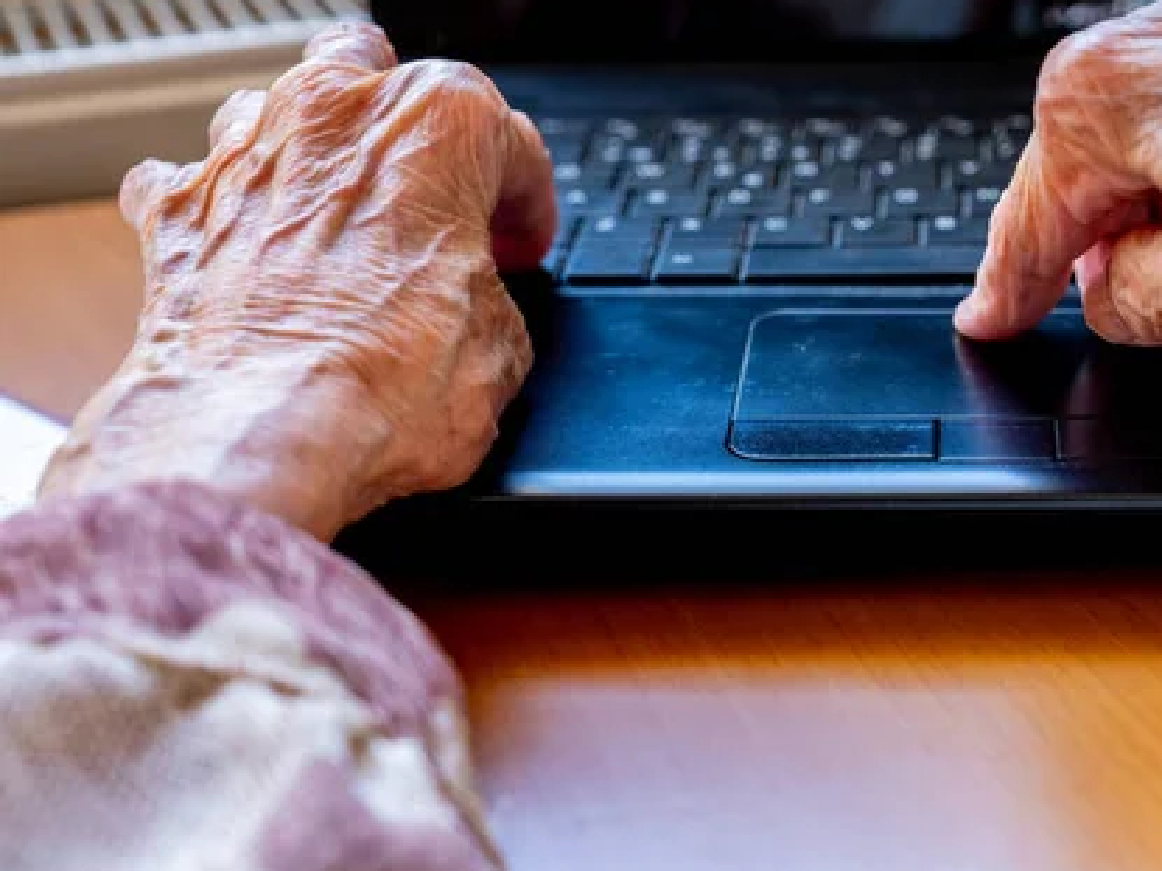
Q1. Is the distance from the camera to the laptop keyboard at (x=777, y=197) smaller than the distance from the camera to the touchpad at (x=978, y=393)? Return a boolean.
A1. false

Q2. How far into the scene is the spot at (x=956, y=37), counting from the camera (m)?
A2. 1.082 meters

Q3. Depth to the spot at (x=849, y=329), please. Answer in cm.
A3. 89.2 centimeters

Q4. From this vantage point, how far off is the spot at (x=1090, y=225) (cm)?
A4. 86.0 centimeters

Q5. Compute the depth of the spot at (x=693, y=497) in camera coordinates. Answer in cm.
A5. 79.2 centimeters

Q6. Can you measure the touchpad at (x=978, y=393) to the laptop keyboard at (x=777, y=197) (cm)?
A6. 17.1 centimeters

